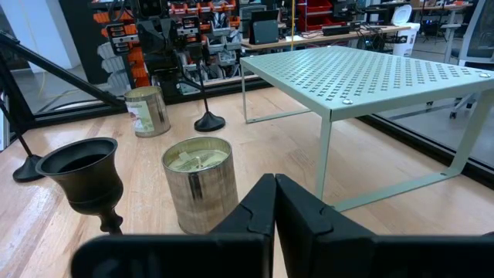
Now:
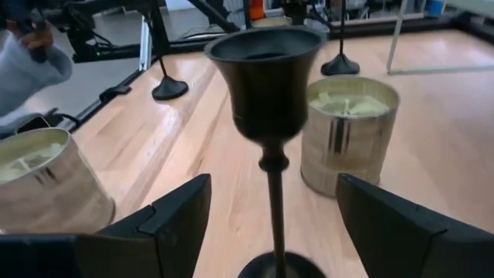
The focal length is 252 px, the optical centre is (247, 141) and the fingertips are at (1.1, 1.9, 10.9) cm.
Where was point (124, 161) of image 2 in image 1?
out of view
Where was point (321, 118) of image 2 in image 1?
[180, 175]
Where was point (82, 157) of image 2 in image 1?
out of view
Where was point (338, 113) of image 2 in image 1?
[194, 167]
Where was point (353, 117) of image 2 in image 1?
[203, 169]
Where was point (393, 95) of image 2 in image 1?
[228, 146]
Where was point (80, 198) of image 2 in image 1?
out of view
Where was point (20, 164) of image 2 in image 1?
out of view
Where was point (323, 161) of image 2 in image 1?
[189, 209]
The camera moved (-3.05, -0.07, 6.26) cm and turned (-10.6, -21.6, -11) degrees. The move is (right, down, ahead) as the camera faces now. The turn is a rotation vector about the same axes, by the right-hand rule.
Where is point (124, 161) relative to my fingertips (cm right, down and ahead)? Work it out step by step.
Match in image 1: out of view, so can't triangulate
Depth ≈ 30.9 cm
Right of the camera ≈ -15.3 cm
Down from the camera ≈ 2.6 cm
Offset = (right, down, depth) − fingertips = (-15.3, 2.6, 30.9) − (1.1, 1.9, 10.9) = (-16.4, 0.7, 20.0) cm
Between the fingers? no
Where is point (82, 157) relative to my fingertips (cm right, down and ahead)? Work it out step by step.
Match in image 1: out of view, so can't triangulate
Depth ≈ 22.2 cm
Right of the camera ≈ -14.7 cm
Down from the camera ≈ 1.4 cm
Offset = (right, down, depth) − fingertips = (-14.7, 1.4, 22.2) − (1.1, 1.9, 10.9) = (-15.8, -0.5, 11.3) cm
Between the fingers? no
